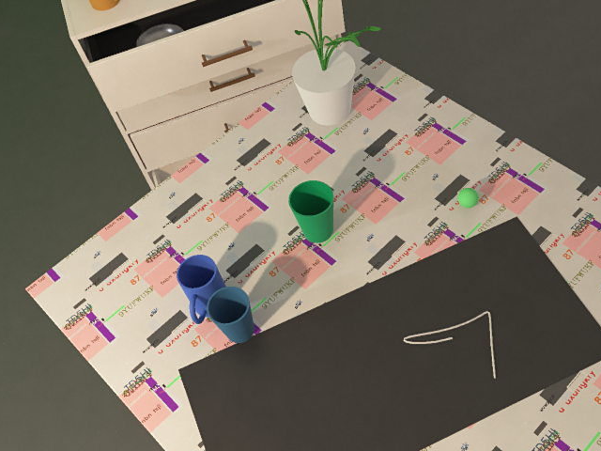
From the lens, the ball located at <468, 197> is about 1.34 meters away.
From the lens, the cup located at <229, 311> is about 1.29 meters away.
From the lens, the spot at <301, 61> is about 1.50 meters away.
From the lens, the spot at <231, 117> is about 2.00 meters away.
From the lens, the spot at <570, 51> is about 2.55 meters away.
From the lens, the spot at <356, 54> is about 1.66 meters away.
